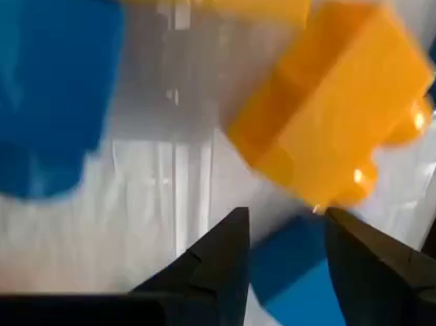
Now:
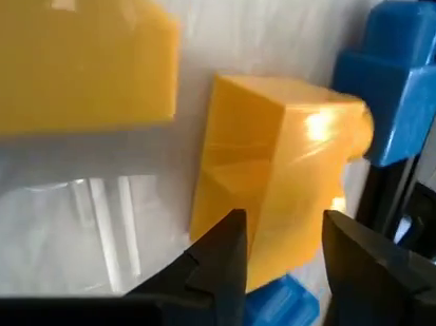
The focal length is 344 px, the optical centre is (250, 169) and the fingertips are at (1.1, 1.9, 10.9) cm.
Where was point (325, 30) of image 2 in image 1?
[431, 6]
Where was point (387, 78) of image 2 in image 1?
out of view
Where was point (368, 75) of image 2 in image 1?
out of view
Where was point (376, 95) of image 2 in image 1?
out of view
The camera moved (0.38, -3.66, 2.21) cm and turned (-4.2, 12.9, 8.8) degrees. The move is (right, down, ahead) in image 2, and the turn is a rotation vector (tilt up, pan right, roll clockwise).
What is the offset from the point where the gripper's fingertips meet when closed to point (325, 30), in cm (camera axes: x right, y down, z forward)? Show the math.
Match in image 1: (431, 6)
Lens distortion: small
Corrected for the turn = (431, 6) rotated by (4.2, -12.9, -8.8) degrees = (320, -31)
Shift in y = -31 − 30 = -61 px
Pixels from centre = -31 − 169 = -200 px
Depth = (focal length × move down − pixels from centre × move ahead) / shift = (344 × (-3.66) − (-200) × 2.21) / (-61) = (-1259.04 − (-442)) / (-61) = -817.04 / (-61) = 13.4 cm
Right of the camera = (x − centre x) × depth / focal length = (325 − 250) × 13.4 / 344 = 2.9 cm
Down from the camera = (y − centre y) × depth / focal length = (30 − 169) × 13.4 / 344 = -5.4 cm
From the fingertips = (right, down, depth) − fingertips = (2.9, -5.4, 13.4) − (1.1, 1.9, 10.9) = (1.8, -7.3, 2.5) cm
Between the fingers? no
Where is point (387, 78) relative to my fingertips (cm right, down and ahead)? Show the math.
Match in image 1: out of view, so can't triangulate
Depth by eye ≈ 13.2 cm
Right of the camera = (x − centre x) × depth / focal length = (387 − 250) × 13.2 / 344 = 5.3 cm
Down from the camera = (y − centre y) × depth / focal length = (78 − 169) × 13.2 / 344 = -3.5 cm
From the fingertips = (right, down, depth) − fingertips = (5.3, -3.5, 13.2) − (1.1, 1.9, 10.9) = (4.2, -5.4, 2.3) cm
Between the fingers? no
